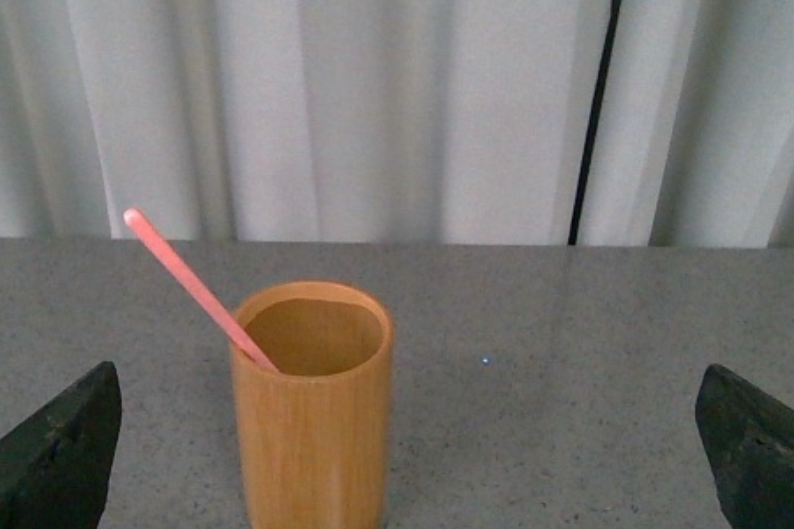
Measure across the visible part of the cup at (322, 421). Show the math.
Physical size ≈ 7.3 cm
Edge pixels: (237, 421), (387, 421)
Size in the image = 387 - 237 = 150 px
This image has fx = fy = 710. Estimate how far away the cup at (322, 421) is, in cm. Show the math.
Depth = focal length * physical size / size in the image = 710 * 7.3 / 150 = 34.6 cm
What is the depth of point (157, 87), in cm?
59.2
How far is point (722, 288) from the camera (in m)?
0.587
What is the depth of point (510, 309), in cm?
56.6
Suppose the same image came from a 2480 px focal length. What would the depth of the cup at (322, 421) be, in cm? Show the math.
Depth = focal length * physical size / size in the image = 2480 * 7.3 / 150 = 120.7 cm
